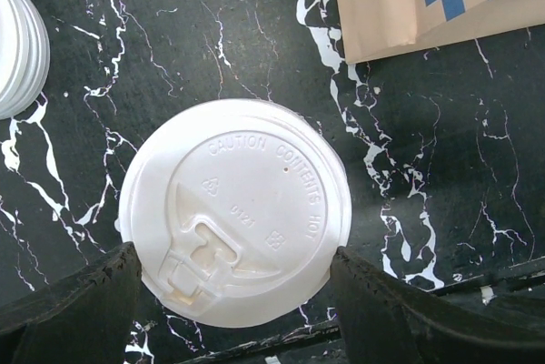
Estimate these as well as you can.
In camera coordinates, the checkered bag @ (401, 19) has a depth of 0.175 m.
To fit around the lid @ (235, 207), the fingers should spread 0.082 m.
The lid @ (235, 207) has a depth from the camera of 0.142 m.
